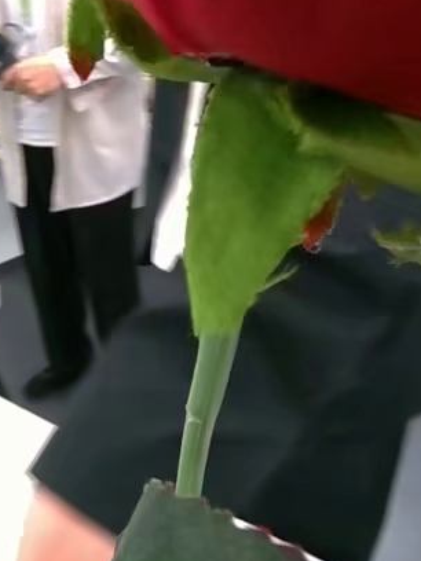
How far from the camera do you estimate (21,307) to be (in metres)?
2.354

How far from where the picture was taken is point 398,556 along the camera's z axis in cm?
129.5

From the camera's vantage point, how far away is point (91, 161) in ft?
4.337

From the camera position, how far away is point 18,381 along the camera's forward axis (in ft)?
6.124

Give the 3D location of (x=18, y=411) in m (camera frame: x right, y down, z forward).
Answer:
(-0.241, 0.166, 0.666)

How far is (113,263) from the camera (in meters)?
1.490

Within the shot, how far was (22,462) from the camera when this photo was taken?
0.590 metres

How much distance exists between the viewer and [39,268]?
62.95 inches

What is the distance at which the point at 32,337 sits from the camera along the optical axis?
6.982 feet

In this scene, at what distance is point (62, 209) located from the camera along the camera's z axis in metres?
1.421

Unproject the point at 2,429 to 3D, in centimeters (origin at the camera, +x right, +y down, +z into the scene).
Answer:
(-25.2, 18.1, 63.8)
